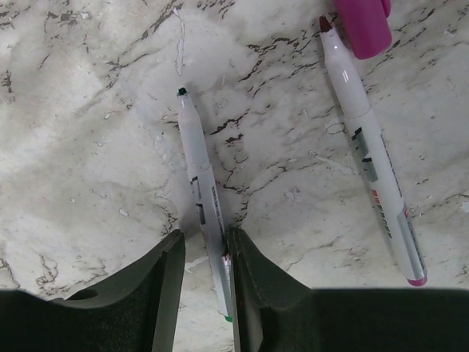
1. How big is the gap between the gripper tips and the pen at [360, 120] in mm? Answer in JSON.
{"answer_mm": 82}
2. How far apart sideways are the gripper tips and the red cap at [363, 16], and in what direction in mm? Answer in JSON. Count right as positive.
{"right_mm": 47}
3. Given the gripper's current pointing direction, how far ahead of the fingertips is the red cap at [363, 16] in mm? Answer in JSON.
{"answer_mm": 12}
